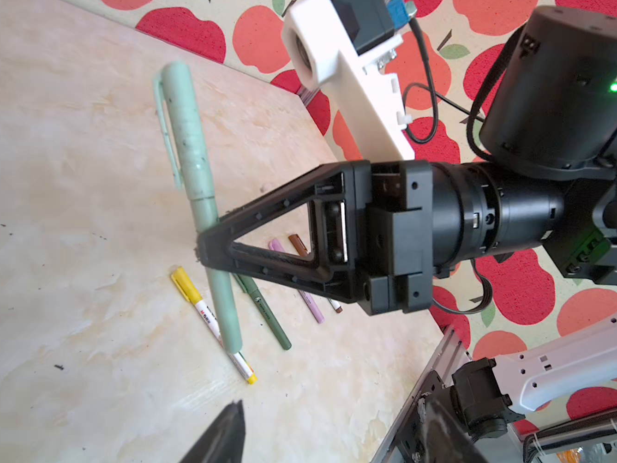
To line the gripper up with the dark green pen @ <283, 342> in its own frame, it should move 0.06 metres to the left and 0.19 metres down.
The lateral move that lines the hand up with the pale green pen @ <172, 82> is 0.07 metres to the left.
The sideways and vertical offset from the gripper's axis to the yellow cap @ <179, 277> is 0.16 metres to the left and 0.09 metres down.
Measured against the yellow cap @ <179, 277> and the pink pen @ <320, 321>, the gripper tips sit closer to the yellow cap.
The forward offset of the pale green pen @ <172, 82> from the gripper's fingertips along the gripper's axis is 0.09 metres.
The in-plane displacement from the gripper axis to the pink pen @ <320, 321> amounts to 0.02 metres to the left and 0.22 metres down.
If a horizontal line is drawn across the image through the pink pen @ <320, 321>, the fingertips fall below it.
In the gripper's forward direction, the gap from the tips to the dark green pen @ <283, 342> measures 0.23 metres.
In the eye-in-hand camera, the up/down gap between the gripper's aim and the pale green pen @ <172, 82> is 0.08 metres up.
